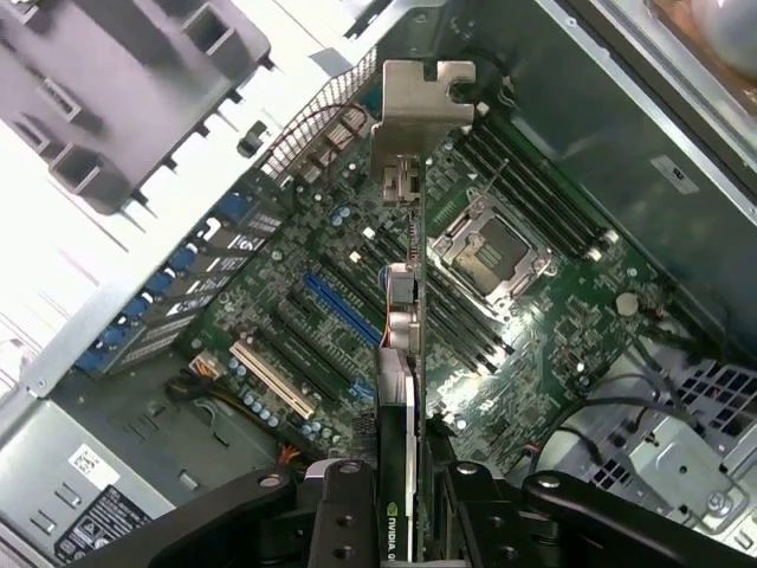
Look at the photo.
Measuring how far the CPU socket near <485, 251> is from the black label near <111, 517>, with the tape's end hooked on the black label near <111, 517>, which way does the tape run across the photo: left or right?
right

Would a gripper nudging the black label near <111, 517> straight to the image's closest side edge push it left or right?
left

To touch the CPU socket near <485, 251>, would the camera have to travel farther than the black label near <111, 517> is from it?
yes

